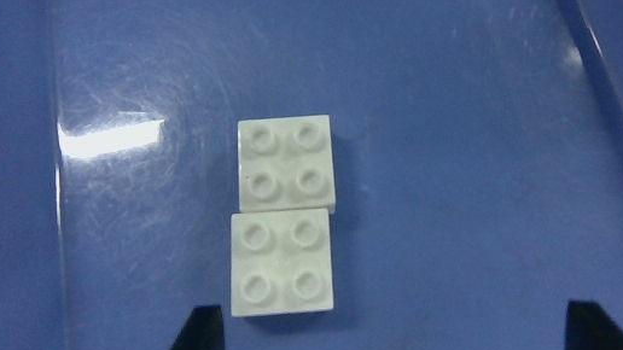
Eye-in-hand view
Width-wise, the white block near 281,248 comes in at 0.031 m.
